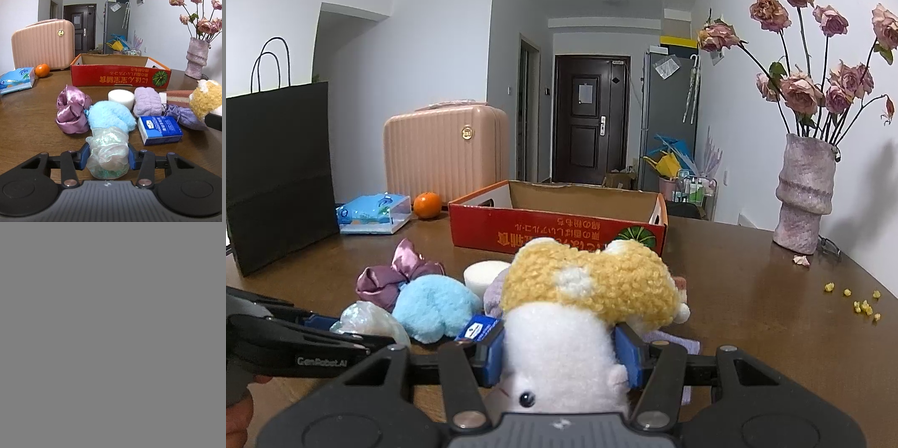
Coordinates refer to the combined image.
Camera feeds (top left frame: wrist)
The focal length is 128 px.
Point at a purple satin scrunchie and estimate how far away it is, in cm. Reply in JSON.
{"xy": [72, 113], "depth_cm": 19.3}
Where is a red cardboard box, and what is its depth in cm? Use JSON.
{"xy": [120, 75], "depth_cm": 37.5}
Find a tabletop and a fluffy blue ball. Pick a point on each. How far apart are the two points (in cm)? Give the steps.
Tabletop: at (15, 130), depth ≈ 21.5 cm
Fluffy blue ball: at (111, 116), depth ≈ 21.1 cm
Gap in the image plane ≈ 20.2 cm
Depth gap = 21.5 − 21.1 = 0.4 cm
Straight-line distance = √(gap in the image plane² + depth gap²) = √(20.2² + 0.4²) = 20.2 cm
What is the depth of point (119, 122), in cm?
21.0
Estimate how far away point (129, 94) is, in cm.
28.3
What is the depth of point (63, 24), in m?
0.408
